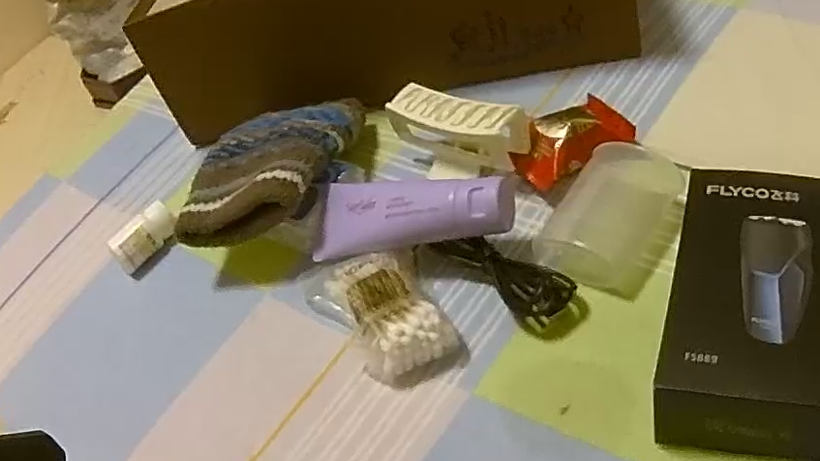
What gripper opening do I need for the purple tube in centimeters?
The purple tube: about 3.3 centimetres.
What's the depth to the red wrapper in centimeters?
40.0 centimetres or so.
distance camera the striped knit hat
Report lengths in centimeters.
Roughly 36.5 centimetres from the viewpoint.
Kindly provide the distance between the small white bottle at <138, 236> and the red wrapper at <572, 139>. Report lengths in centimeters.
~28.2 centimetres
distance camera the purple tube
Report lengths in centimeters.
Approximately 35.7 centimetres.
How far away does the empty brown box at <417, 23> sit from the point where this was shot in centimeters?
44.0 centimetres or so.
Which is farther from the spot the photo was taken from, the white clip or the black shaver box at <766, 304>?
The white clip, I'd say.
